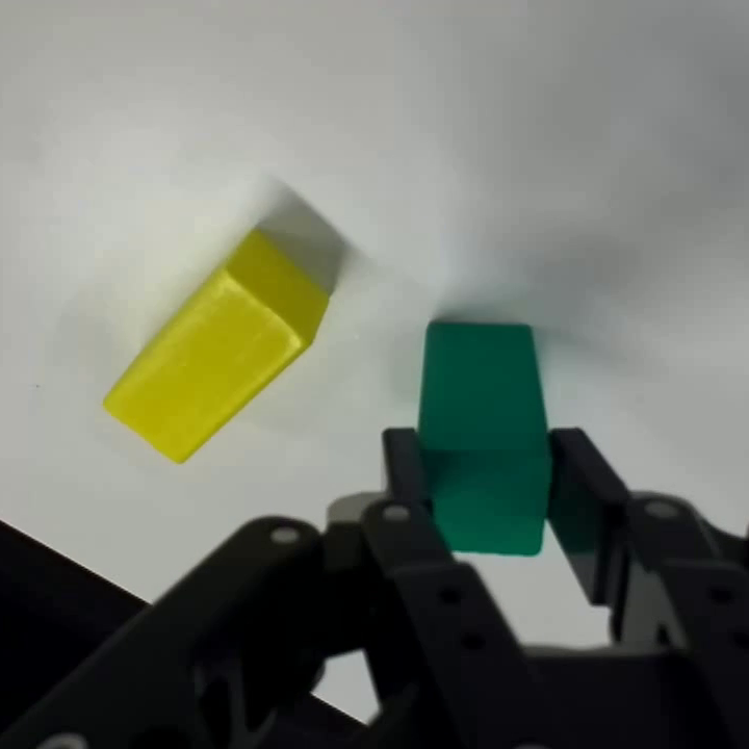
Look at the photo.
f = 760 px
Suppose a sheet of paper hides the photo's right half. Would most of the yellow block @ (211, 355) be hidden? no
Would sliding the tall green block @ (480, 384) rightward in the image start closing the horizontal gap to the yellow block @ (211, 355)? no
